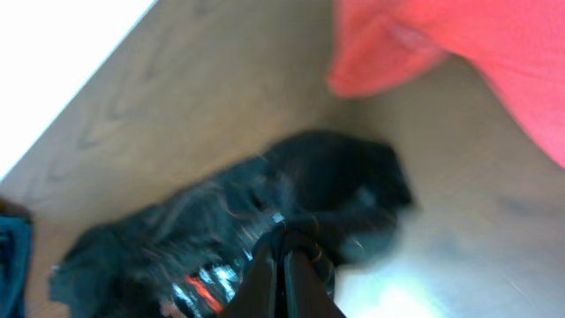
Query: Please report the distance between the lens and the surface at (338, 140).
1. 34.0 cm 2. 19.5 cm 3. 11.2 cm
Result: 1.
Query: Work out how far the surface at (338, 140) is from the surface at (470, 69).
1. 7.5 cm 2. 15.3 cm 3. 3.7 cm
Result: 2.
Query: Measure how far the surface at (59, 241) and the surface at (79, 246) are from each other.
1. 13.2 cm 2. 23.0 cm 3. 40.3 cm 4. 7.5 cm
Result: 4.
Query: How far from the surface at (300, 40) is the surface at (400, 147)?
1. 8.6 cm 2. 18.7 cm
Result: 2.
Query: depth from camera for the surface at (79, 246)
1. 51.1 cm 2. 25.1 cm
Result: 1.
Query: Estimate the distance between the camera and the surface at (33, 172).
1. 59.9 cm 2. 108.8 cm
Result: 1.
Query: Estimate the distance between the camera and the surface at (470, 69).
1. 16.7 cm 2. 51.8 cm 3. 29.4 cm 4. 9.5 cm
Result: 3.
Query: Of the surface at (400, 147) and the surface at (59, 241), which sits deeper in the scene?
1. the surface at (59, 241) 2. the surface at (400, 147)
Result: 1.
